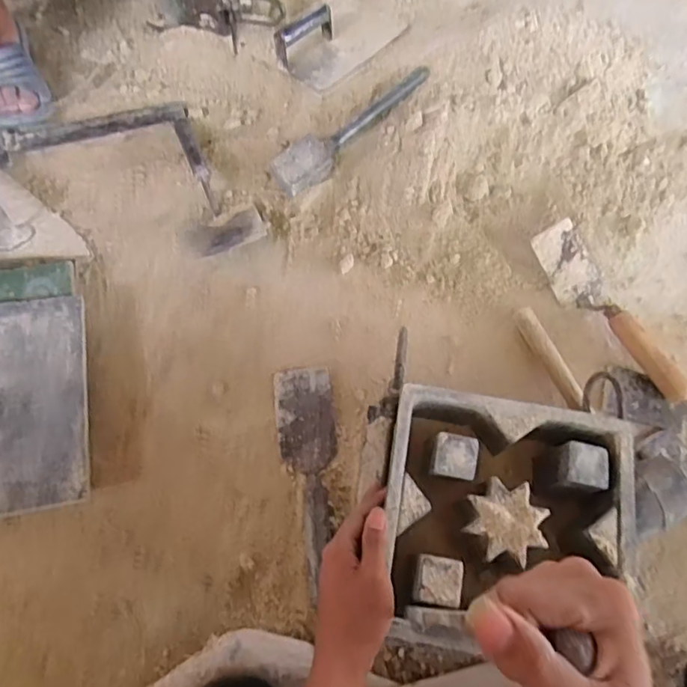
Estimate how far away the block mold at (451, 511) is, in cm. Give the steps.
Opposite edges: (472, 393), (472, 654)
Actual span ≈ 25.7 cm
Span in pixels = 654 − 393 = 261 px
Focal length ≈ 560 px
Depth = focal length × actual span / span in pixels = 560 × 25.7 / 261 = 55.1 cm
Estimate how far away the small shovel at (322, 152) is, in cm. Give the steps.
Opposite edges: (270, 173), (428, 77)
Actual span ≈ 26.4 cm
Span in pixels = √((428 − 270)² + (173 − 77)²) = 185 px
Depth = focal length × actual span / span in pixels = 560 × 26.4 / 185 = 79.9 cm
